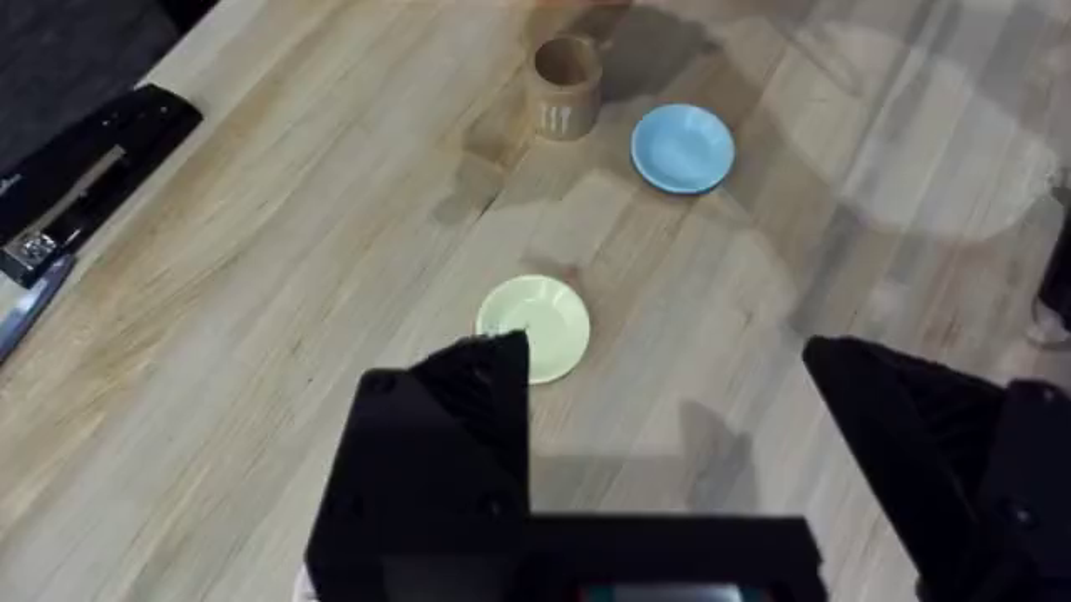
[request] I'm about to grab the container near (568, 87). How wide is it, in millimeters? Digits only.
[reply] 50
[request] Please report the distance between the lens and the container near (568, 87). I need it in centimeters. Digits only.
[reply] 43.6
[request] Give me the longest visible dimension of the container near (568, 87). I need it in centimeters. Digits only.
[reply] 7.6
